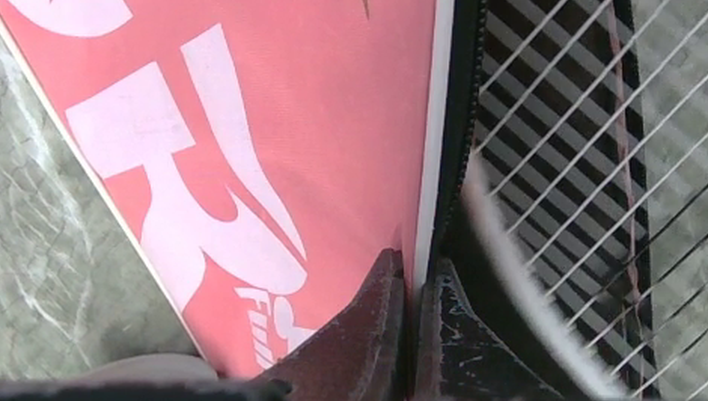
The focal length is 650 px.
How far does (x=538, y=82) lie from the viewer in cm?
22.7

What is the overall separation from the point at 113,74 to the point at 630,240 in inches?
7.69

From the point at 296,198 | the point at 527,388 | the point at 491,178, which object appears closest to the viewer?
the point at 527,388

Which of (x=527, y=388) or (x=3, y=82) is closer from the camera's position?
(x=527, y=388)

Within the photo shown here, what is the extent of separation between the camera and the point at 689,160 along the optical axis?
22.7 cm

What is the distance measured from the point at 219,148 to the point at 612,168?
0.461 feet

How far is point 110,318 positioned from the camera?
28.3 cm

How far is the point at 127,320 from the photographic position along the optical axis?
0.282 m

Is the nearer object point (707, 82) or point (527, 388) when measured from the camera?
point (527, 388)

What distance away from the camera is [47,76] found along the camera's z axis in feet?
0.793

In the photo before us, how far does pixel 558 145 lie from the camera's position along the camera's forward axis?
233mm

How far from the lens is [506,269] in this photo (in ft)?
0.820

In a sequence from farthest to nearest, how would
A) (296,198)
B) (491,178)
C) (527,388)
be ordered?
(491,178) → (296,198) → (527,388)

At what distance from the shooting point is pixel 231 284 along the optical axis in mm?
239

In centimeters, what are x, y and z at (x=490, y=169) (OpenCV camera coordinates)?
(5.2, -1.2, 24.0)

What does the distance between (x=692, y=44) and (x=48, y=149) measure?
0.791ft

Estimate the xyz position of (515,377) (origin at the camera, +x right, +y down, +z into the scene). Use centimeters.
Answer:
(2.0, 2.2, 7.8)

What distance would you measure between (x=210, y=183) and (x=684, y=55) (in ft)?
0.564

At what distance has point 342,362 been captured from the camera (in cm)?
8.6

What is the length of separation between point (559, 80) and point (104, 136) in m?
0.162

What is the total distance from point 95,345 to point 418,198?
211mm

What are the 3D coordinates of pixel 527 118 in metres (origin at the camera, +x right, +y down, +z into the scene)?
(0.064, -0.030, 0.232)
